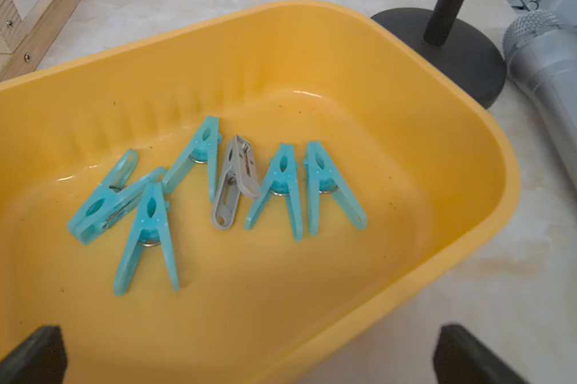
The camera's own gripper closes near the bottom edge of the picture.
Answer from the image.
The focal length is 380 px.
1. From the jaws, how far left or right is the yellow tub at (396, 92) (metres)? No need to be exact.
0.08 metres right, more or less.
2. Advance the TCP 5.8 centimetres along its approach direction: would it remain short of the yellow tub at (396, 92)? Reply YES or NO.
YES
